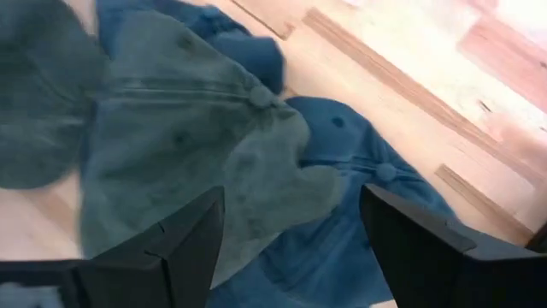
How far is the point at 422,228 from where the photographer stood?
0.07 metres

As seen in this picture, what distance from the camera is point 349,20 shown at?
0.882 ft

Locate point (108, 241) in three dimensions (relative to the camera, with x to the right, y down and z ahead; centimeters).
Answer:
(-11.0, 6.0, 18.5)

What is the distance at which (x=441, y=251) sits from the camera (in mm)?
64

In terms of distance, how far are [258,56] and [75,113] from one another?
182 millimetres

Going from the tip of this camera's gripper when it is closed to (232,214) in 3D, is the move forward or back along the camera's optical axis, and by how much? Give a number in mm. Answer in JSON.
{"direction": "forward", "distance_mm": 75}

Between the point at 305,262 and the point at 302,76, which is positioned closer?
the point at 305,262

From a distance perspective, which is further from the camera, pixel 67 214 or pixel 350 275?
pixel 67 214

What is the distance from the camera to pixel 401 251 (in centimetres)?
7.9

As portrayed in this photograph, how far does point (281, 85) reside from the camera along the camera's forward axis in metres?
0.26

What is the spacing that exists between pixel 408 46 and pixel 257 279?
0.25 meters

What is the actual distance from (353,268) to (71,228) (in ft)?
0.94

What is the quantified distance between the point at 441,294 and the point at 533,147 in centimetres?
27.3

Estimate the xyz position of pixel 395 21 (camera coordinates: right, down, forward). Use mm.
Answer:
(118, -125, 264)

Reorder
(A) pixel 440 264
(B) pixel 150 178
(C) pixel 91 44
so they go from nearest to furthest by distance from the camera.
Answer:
(A) pixel 440 264 → (B) pixel 150 178 → (C) pixel 91 44

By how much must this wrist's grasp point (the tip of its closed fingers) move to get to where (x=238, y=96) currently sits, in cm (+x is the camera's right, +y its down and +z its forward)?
(-3.4, -5.8, 8.7)

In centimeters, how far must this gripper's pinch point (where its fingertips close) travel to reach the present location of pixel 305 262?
12.8

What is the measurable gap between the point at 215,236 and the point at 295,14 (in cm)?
25.1

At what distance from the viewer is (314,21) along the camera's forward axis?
0.27 metres

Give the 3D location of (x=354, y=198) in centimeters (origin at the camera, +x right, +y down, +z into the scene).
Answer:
(6.5, 3.7, 22.1)

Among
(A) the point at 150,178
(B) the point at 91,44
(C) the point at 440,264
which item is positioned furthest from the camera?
(B) the point at 91,44

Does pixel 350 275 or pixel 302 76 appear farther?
pixel 302 76

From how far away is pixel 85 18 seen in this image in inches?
11.63

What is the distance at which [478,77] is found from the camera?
0.843 ft

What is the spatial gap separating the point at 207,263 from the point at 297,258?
15.1 cm

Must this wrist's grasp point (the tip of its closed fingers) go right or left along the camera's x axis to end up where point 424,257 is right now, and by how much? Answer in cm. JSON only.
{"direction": "right", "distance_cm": 2.8}

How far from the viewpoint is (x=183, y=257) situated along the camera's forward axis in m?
0.06
